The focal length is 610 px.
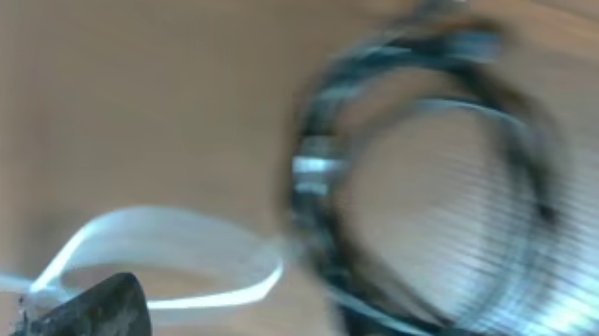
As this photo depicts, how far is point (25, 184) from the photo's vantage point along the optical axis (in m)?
0.555

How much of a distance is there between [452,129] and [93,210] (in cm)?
30.6

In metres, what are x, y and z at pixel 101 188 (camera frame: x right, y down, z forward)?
(-0.141, 0.013, 0.474)

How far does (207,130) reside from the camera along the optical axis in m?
0.391

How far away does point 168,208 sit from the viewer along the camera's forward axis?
419mm

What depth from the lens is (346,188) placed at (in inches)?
12.41

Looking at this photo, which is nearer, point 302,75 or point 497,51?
point 497,51

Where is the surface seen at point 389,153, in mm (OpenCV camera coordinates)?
(45, -7, 296)

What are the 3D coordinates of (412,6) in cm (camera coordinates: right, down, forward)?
(5.5, -7.9, 28.5)

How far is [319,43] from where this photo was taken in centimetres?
32.6

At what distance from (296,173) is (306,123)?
0.028 m

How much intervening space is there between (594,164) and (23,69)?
0.492 m

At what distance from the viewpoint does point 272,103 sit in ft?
1.153

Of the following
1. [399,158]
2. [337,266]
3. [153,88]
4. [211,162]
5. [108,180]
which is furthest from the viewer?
[108,180]

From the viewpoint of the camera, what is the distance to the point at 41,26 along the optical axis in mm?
539

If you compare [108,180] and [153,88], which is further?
[108,180]

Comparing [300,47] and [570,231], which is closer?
[570,231]

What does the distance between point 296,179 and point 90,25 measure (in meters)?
0.244

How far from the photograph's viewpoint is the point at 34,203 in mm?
544

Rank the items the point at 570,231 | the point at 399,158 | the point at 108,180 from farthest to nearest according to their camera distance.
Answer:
1. the point at 108,180
2. the point at 399,158
3. the point at 570,231

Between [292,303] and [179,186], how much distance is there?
0.117 m

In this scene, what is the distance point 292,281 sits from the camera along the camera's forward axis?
0.342m

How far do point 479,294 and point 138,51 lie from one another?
29.5cm
